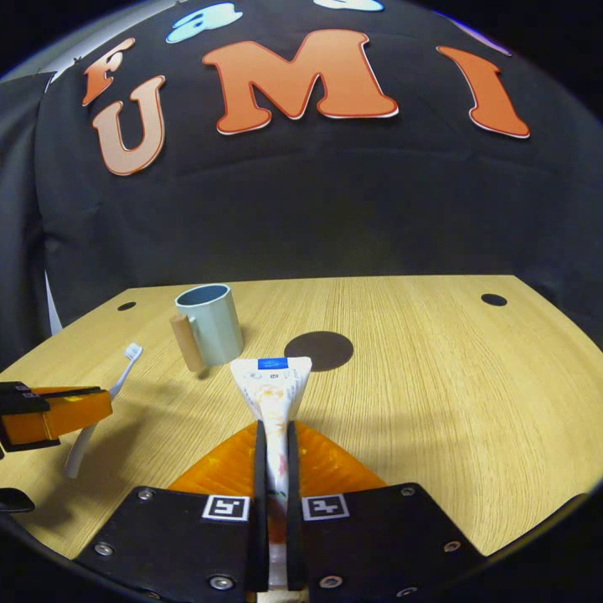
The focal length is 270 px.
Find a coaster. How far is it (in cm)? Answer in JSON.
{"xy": [320, 350], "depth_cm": 34.7}
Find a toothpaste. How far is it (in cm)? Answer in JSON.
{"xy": [271, 389], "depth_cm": 15.1}
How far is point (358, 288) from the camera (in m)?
0.51
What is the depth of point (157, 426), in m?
0.25
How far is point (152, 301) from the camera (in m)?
0.63
